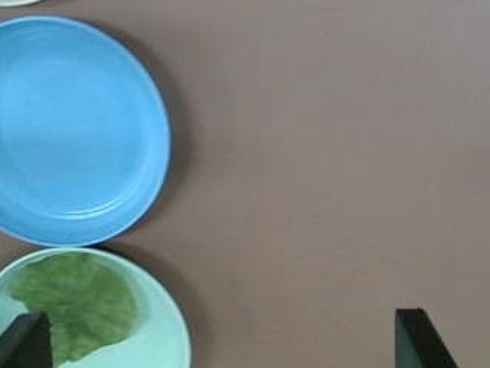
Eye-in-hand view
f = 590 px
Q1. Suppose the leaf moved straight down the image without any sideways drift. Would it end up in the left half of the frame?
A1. yes

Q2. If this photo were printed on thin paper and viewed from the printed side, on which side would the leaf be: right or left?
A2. left

